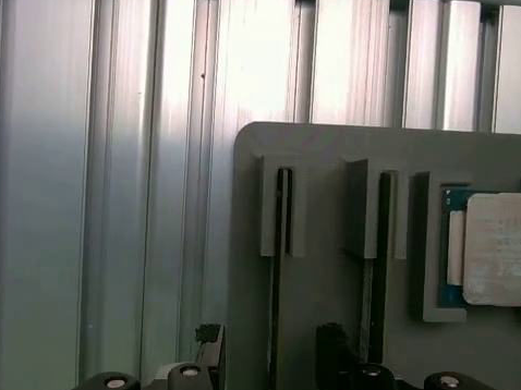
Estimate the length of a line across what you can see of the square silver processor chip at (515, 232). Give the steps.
Physical size ≈ 4.4 cm
Edge pixels: (511, 307), (518, 192)
Apparent size = √((518 - 511)² + (307 - 192)²) = 115 px
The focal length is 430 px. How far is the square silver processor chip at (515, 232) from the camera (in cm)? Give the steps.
Depth = focal length · physical size / apparent size = 430 · 4.4 / 115 = 16.5 cm
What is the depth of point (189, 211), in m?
0.174
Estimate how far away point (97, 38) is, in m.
0.171
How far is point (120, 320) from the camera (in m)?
0.173
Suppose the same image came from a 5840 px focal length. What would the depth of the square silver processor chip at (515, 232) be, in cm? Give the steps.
Depth = focal length · physical size / apparent size = 5840 · 4.4 / 115 = 223.4 cm
